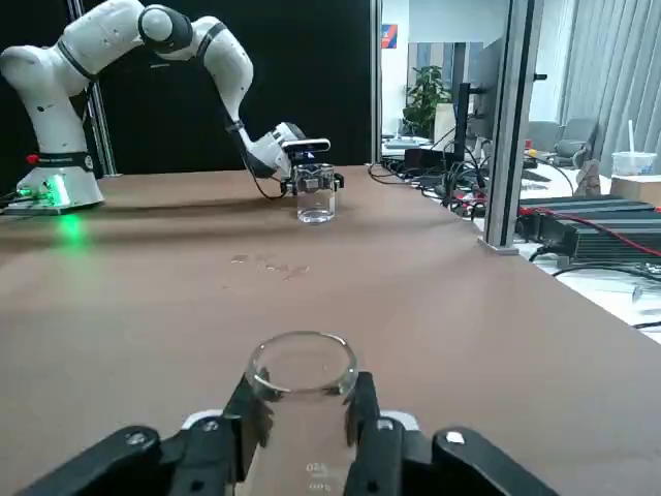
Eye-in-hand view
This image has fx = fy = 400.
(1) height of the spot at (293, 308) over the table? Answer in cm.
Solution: Approx. 0.0cm.
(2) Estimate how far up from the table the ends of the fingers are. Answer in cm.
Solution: Approx. 13.0cm.
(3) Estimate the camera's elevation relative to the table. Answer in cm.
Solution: Approx. 23.2cm.
